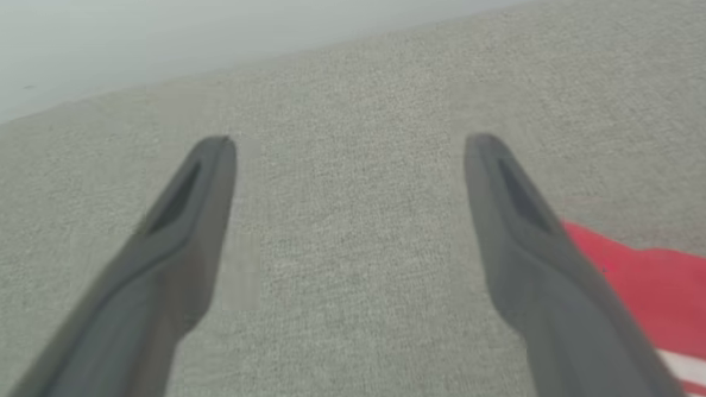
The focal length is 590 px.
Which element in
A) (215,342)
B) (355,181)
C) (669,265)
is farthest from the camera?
(355,181)

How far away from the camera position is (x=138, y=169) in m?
0.35

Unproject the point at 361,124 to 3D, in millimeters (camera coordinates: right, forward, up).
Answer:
(6, 336, 44)

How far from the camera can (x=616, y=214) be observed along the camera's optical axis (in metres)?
0.25

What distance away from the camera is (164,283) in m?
0.08

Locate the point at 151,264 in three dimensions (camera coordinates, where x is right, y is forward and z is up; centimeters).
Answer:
(-2.7, 8.0, -0.9)

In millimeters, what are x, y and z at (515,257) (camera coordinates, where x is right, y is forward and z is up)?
(23, 82, -8)

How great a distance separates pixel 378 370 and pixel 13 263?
212 mm

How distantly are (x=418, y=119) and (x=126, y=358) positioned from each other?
271 mm

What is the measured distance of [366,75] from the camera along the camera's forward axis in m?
0.38

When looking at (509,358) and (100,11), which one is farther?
(100,11)

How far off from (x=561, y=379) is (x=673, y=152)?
0.786ft

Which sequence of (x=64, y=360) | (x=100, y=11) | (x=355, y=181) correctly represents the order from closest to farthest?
(x=64, y=360), (x=355, y=181), (x=100, y=11)

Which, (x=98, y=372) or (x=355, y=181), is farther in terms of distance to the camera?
(x=355, y=181)

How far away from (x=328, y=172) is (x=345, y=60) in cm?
12.1

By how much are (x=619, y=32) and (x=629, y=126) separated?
99 mm

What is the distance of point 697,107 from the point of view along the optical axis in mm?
286

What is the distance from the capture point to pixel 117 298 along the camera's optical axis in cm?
7.5

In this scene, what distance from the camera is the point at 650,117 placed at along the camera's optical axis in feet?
0.94

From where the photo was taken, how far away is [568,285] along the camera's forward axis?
75 millimetres

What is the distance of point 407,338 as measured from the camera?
0.780 ft

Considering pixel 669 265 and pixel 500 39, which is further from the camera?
pixel 500 39

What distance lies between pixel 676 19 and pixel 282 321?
0.30m
